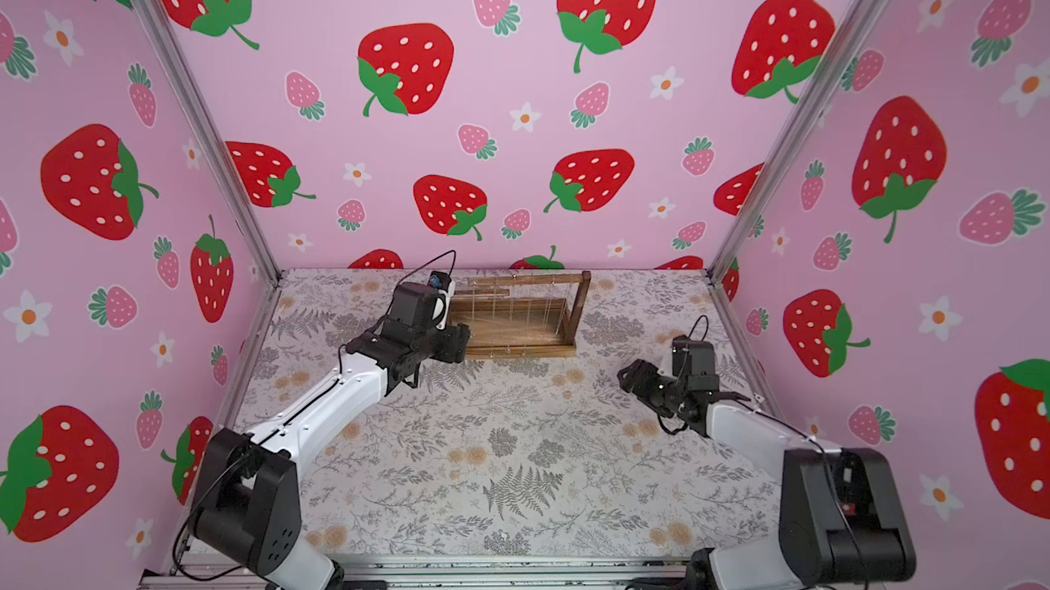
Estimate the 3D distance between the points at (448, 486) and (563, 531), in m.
0.223
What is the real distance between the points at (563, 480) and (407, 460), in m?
0.306
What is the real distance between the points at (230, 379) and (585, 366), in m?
0.811
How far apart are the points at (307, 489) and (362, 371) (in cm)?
42.9
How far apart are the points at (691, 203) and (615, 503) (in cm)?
72.4
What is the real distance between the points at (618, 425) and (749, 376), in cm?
36.0
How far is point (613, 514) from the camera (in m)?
0.850
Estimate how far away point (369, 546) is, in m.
0.817
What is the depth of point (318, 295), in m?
1.198
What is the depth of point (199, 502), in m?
0.459
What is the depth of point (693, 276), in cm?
123.9
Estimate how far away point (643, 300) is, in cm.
118.4
